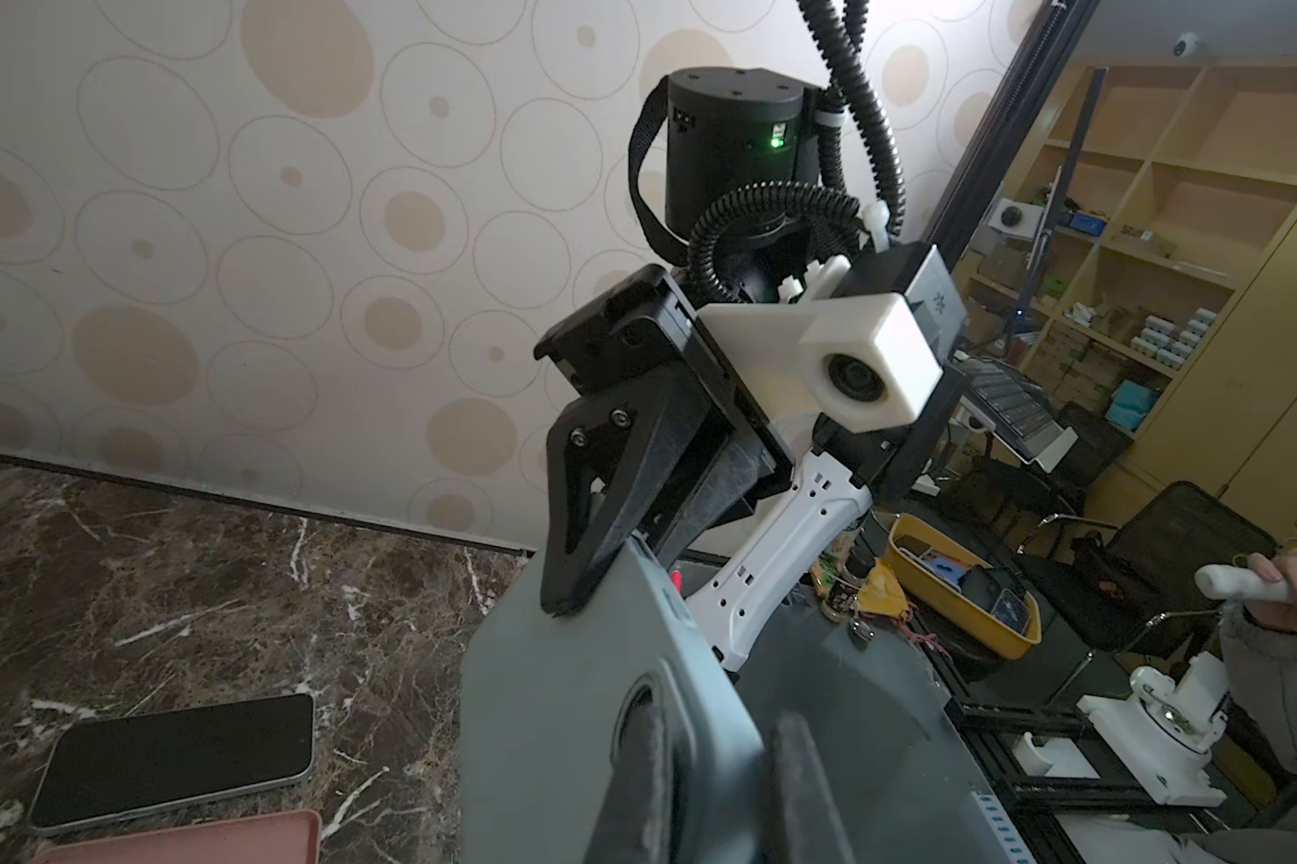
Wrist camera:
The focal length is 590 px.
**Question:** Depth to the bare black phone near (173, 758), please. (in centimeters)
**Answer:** 41.4 cm.

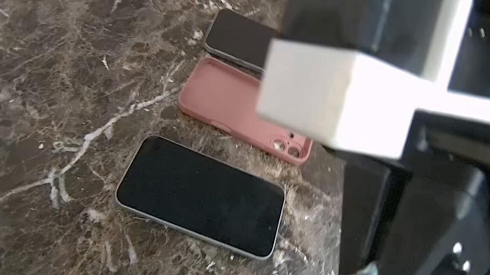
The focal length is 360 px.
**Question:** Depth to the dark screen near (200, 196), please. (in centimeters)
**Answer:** 33.5 cm.

